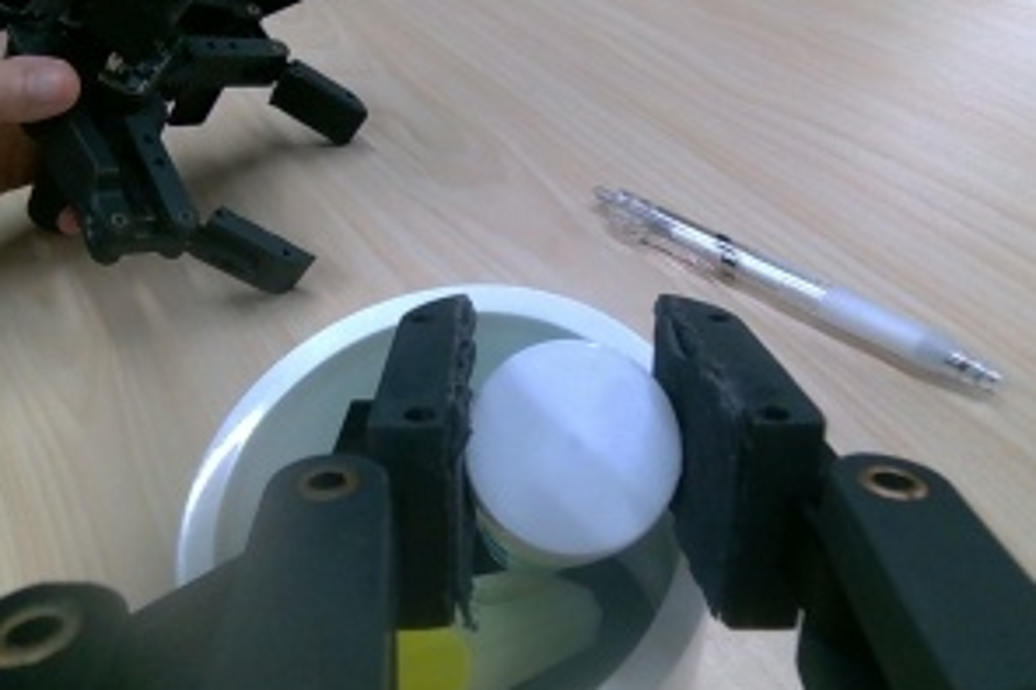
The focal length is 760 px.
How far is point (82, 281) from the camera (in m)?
0.325
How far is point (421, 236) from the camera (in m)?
0.308
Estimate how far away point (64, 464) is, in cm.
25.9
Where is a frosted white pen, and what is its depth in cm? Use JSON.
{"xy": [642, 222], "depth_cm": 28.0}
